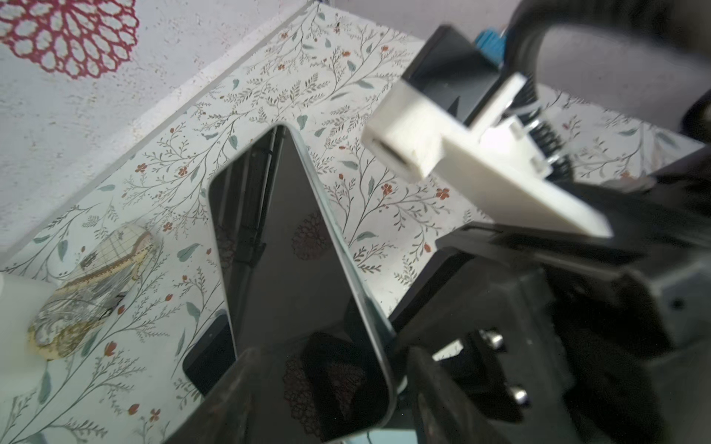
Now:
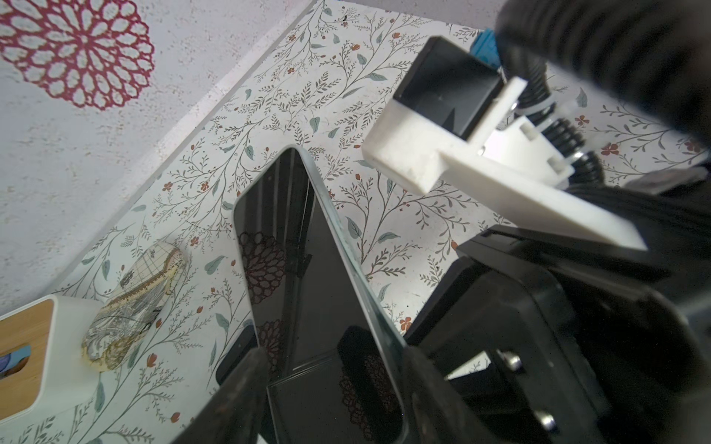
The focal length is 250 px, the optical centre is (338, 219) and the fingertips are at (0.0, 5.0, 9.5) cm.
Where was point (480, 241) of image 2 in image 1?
[459, 234]
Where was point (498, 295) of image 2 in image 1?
[486, 278]
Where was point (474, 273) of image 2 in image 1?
[458, 262]
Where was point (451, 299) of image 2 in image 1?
[436, 285]
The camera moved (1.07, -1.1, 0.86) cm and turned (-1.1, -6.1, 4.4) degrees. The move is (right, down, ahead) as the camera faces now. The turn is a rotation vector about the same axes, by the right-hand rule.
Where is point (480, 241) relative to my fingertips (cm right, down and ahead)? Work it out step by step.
Match in image 1: (459, 234)
Lens distortion: small
Corrected for the turn = (459, 234) rotated by (1.1, 6.1, -4.4) degrees = (494, 219)
Parallax in y = 219 - 241 = -22 px
Pixels from centre = 219 - 219 = 0 px
Depth = (focal length * move down - pixels from centre * move ahead) / parallax = (250 * (-1.1) - 0 * 0.86) / (-22) = (-275 - 0) / (-22) = -275 / (-22) = 12.5 cm
Right of the camera = (x - centre x) * depth / focal length = (480 - 338) * 12.5 / 250 = 7.1 cm
Down from the camera = (y - centre y) * depth / focal length = (241 - 219) * 12.5 / 250 = 1.1 cm
Offset = (right, down, depth) - fingertips = (7.1, 1.1, 12.5) - (0.0, 5.0, 9.5) = (7.1, -3.9, 3.0) cm
Between the fingers? no
